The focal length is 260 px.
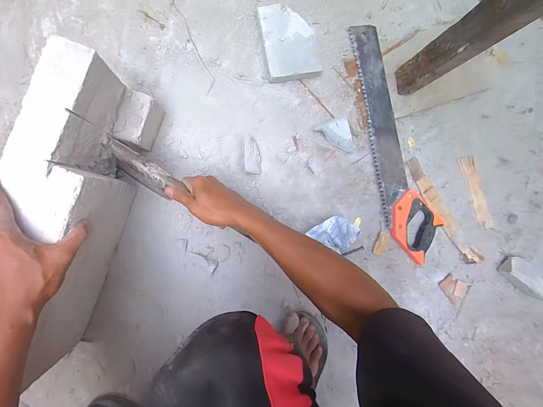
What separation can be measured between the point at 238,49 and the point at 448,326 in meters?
0.813

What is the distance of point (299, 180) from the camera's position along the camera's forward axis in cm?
58.7

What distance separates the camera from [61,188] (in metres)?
0.344

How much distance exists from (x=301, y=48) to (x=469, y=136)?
474 mm

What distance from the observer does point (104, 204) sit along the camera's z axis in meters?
0.431

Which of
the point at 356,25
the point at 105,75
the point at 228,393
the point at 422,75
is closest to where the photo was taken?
the point at 228,393

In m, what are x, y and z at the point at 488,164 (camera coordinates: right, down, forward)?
(0.561, -0.101, 0.681)

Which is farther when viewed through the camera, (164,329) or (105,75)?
(164,329)

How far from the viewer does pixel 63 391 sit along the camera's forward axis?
514 millimetres

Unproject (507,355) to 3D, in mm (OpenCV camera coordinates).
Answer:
(598, 385, 667)

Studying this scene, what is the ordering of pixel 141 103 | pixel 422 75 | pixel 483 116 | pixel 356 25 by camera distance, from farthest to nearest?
pixel 483 116 → pixel 356 25 → pixel 422 75 → pixel 141 103

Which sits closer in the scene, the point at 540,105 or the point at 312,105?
the point at 312,105

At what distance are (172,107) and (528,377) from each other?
1.095 meters

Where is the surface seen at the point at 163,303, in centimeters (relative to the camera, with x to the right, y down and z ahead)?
(-22.7, 21.0, 55.2)

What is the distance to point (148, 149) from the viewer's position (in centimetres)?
52.1

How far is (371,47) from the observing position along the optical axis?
2.019ft

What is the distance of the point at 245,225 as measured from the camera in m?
0.399

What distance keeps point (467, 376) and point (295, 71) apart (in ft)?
1.857

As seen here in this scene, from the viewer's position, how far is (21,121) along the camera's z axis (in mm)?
338

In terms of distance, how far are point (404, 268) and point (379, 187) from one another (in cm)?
20.0

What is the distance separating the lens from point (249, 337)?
0.767 ft

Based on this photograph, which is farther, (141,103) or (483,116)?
(483,116)

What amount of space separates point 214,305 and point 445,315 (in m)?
0.555
